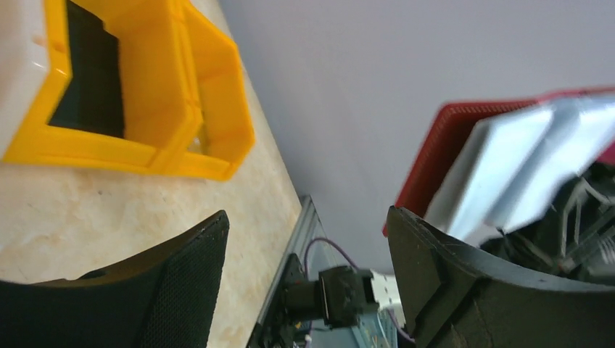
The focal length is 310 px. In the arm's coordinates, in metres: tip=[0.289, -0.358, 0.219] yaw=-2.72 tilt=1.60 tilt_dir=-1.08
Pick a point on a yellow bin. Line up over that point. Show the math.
Yellow bin: at (180, 61)
Spot straight below the gripper: (33, 289)
Gap right in the image ≈ -0.037 m, ignoring height (the point only appears right of the landing spot because of the viewpoint)
Gap up in the image ≈ 0.191 m
Image right, in the arm's axes = (cos(yaw), sin(yaw)) = (cos(-2.72), sin(-2.72)) = (-0.912, -0.409)
Image up, in the arm's axes = (-sin(yaw), cos(yaw)) = (0.409, -0.912)
Move = gap right × image right + gap up × image up = -0.037 × (-0.912, -0.409) + 0.191 × (0.409, -0.912) = (0.112, -0.159) m
New position = tip + move = (0.289, -0.358) + (0.112, -0.159) = (0.401, -0.517) m
Distance to move = √(0.112² + (-0.159)²) = 0.194 m
Lined up before the move (within 0.02 m)? 0.194 ≥ 0.02, so no
